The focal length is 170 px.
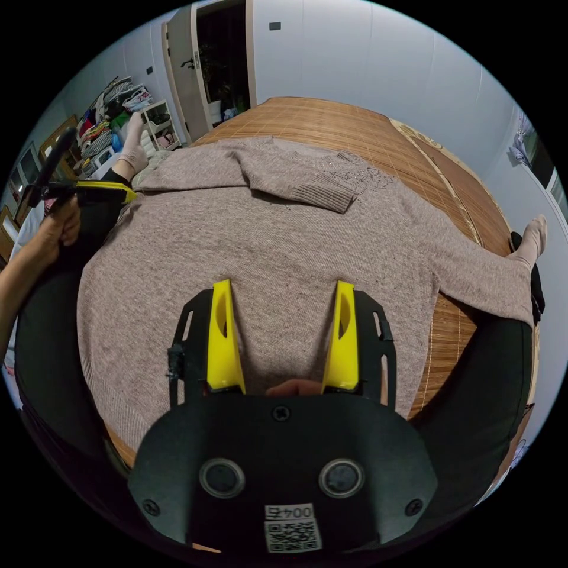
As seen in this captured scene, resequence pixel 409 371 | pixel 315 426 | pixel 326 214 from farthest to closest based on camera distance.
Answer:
1. pixel 326 214
2. pixel 409 371
3. pixel 315 426

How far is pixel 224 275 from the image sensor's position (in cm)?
16.5

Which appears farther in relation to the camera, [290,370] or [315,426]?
[290,370]

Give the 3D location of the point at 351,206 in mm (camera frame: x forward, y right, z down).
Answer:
(205, 98, -114)

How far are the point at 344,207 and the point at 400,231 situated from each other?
0.292ft

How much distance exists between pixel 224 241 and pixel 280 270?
0.075m

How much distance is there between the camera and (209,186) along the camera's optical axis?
218 mm

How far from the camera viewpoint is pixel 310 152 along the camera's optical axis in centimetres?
26.4

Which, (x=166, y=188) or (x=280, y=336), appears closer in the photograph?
(x=280, y=336)

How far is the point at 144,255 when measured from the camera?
0.177 metres

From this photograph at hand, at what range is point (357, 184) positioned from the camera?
222 millimetres

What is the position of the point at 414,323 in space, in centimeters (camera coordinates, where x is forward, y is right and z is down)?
(14.6, 14.7, 3.9)

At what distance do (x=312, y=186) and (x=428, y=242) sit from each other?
0.628 ft

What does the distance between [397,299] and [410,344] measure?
52 mm

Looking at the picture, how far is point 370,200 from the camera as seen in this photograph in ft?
0.693

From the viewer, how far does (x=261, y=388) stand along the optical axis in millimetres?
128

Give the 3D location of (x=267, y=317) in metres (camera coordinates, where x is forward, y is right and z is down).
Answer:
(0.151, -0.013, 0.027)

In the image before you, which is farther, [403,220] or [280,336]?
[403,220]

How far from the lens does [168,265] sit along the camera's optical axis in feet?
0.560

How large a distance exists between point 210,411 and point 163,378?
0.435ft

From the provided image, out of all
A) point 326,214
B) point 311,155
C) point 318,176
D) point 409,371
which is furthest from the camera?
point 311,155

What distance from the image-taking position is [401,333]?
5.64 inches
